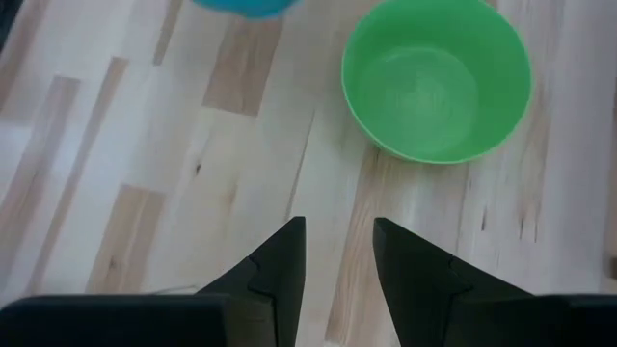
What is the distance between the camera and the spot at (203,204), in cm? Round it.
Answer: 23
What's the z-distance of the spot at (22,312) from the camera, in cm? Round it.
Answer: 4
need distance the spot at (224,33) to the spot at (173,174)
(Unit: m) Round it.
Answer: 0.12
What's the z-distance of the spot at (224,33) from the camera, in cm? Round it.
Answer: 26
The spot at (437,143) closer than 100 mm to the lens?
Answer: No.
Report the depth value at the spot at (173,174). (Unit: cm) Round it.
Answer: 24
